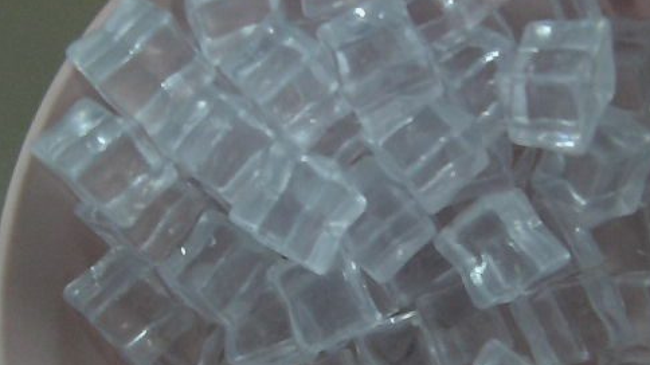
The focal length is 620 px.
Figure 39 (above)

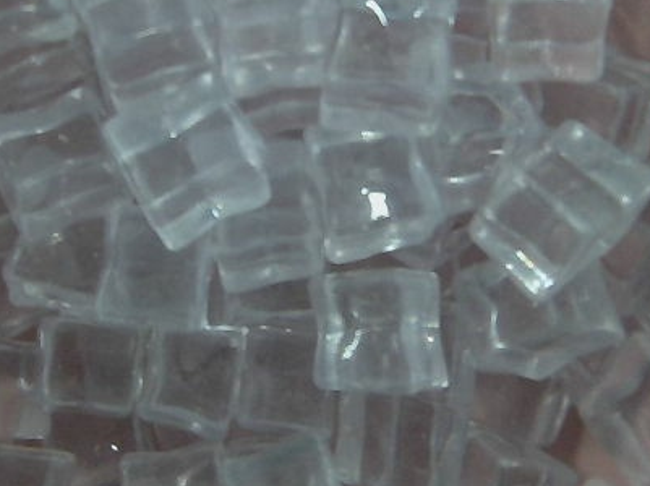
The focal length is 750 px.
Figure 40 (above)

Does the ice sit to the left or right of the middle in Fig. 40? right
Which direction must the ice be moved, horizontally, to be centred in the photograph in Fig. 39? left
